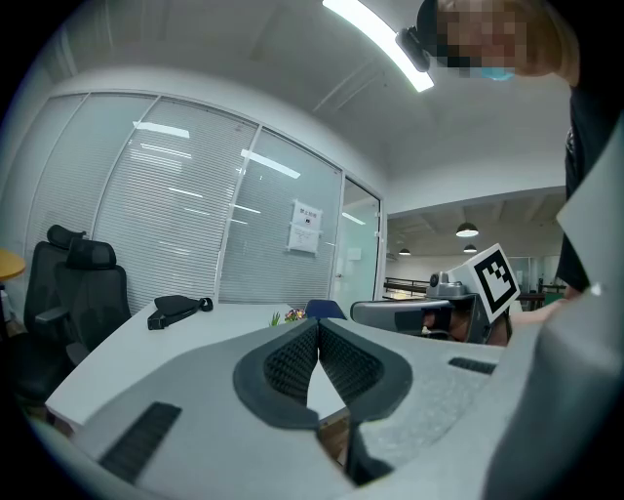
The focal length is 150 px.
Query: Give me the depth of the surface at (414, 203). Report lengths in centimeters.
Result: 186.4
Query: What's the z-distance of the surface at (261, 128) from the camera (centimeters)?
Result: 112.8
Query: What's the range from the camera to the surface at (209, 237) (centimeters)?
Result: 92.8
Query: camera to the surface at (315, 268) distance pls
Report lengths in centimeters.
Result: 144.0
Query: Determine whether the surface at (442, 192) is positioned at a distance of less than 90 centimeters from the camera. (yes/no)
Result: no
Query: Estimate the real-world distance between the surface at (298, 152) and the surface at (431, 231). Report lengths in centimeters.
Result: 475.1
